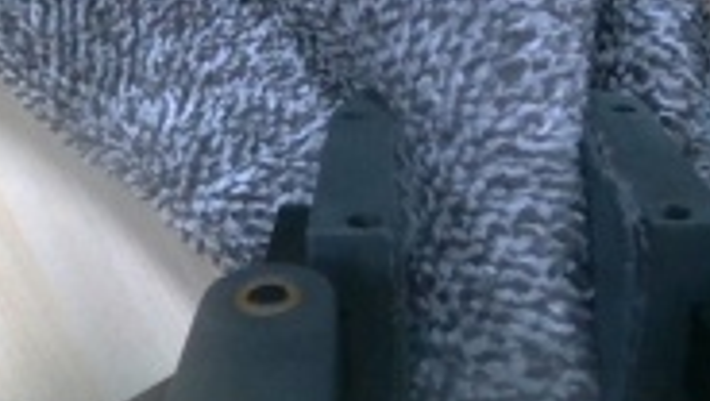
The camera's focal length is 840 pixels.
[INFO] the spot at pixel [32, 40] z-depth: 10.1 centimeters
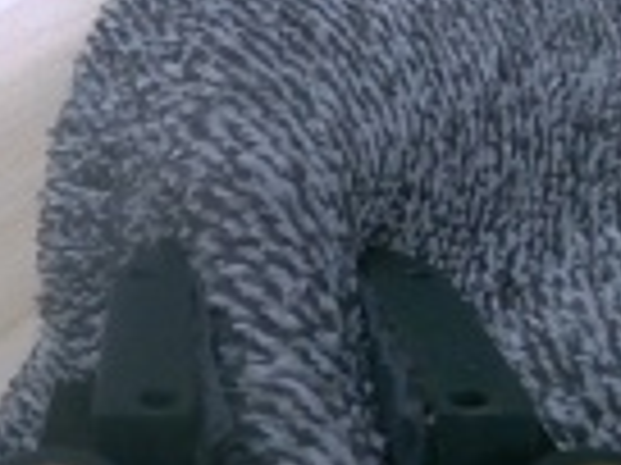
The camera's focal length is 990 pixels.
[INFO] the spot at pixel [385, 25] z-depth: 12.0 centimeters
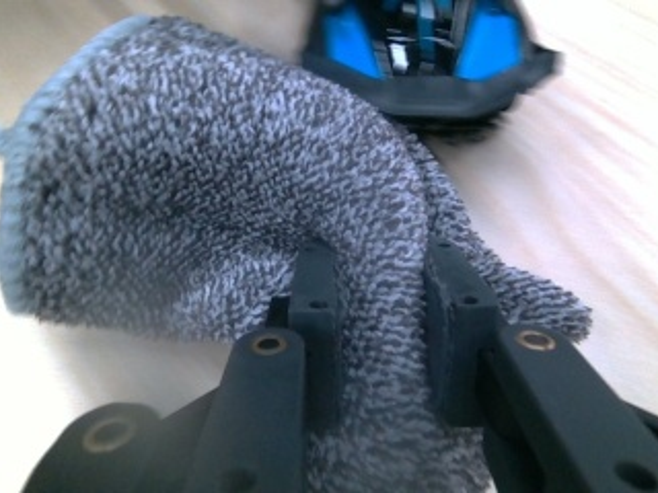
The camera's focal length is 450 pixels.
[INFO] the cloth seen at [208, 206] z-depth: 8.7 centimeters
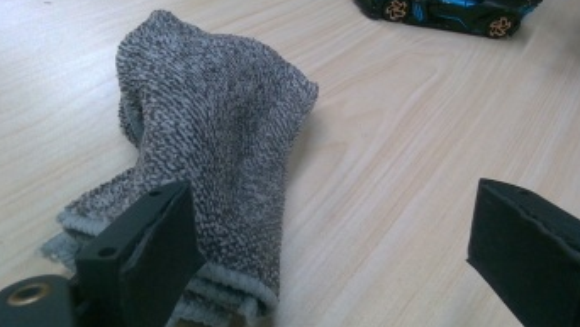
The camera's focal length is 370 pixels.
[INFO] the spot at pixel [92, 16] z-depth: 26.4 centimeters
